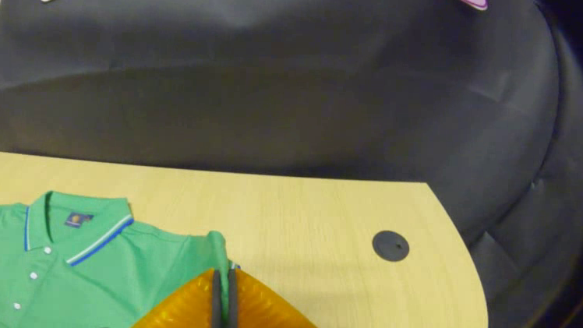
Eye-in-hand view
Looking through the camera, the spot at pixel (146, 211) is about 26.4 cm away.
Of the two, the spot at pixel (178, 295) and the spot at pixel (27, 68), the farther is the spot at pixel (27, 68).
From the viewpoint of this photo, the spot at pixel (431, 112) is 34.2 cm away.
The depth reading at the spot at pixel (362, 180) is 42.7 cm.
